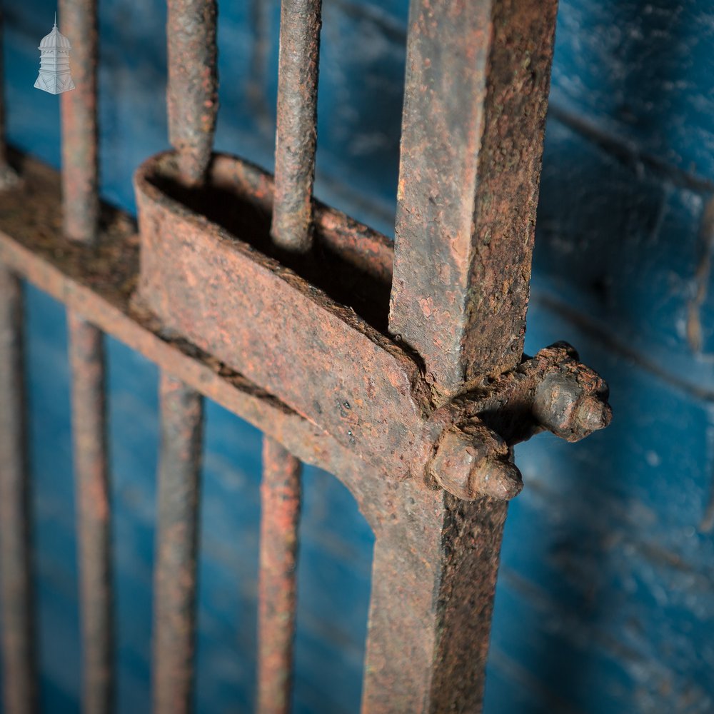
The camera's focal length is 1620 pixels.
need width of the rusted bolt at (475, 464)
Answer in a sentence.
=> From the image, the width of the rusted bolt at (475, 464) is estimated at 1.0in.
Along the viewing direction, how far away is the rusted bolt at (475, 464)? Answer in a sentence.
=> The rusted bolt at (475, 464) is at a depth of 21.7in.
